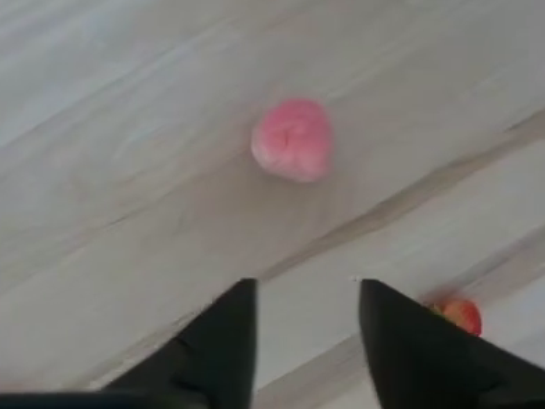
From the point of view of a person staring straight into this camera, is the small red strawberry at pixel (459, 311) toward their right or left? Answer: Left
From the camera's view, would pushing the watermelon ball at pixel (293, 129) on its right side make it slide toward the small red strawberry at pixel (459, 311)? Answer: No
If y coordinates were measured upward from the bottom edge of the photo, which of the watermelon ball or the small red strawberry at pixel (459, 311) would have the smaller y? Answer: The small red strawberry
